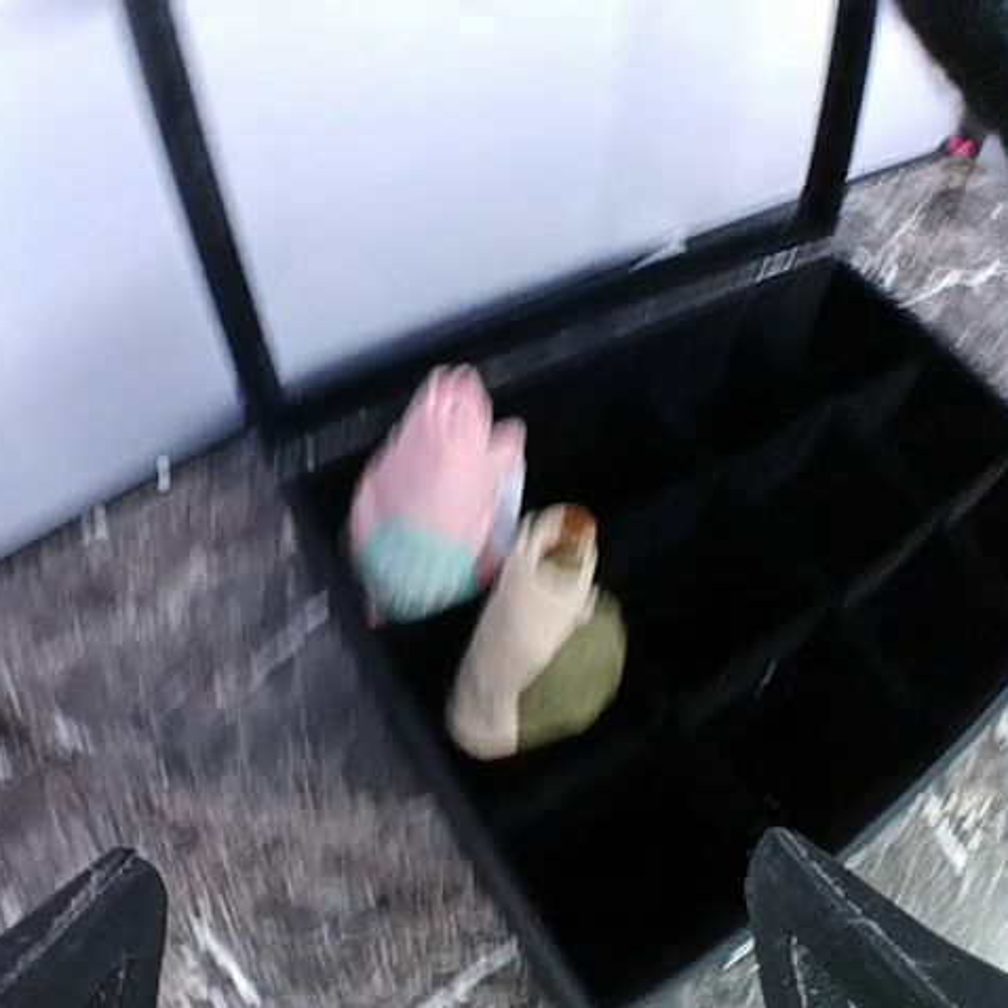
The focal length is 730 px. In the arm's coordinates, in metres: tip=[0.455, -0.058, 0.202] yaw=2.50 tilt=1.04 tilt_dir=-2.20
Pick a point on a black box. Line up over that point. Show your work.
Black box: pixel (850, 549)
Spot straight below the gripper: (470, 938)
Gap right in the image: about 0.171 m
Gap up in the image: about 0.142 m
Image right, in the arm's axes = (cos(yaw), sin(yaw)) = (cos(2.50), sin(2.50)) = (-0.801, 0.598)
Image up, in the arm's axes = (-sin(yaw), cos(yaw)) = (-0.598, -0.801)
Move = gap right * image right + gap up * image up = 0.171 * (-0.801, 0.598) + 0.142 * (-0.598, -0.801) = (-0.222, -0.011) m
Target = tip + move = (0.455, -0.058) + (-0.222, -0.011) = (0.233, -0.069) m
Distance to move = sqrt((-0.222)^2 + (-0.011)^2) = 0.222 m
Already lined up (within 0.02 m)? 0.222 >= 0.02, so no
